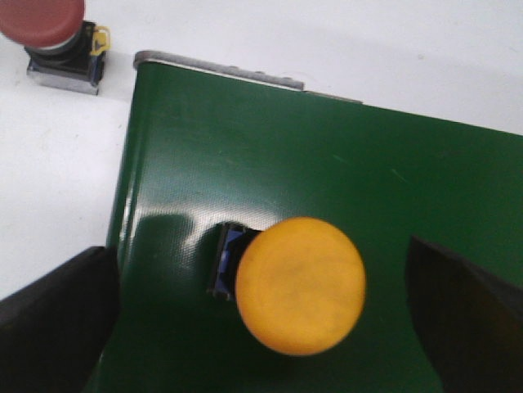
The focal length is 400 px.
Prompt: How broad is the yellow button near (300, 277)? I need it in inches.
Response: 1.5in.

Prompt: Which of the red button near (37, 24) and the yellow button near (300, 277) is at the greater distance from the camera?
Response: The red button.

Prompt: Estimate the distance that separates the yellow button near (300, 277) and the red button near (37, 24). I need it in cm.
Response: 15.3cm.

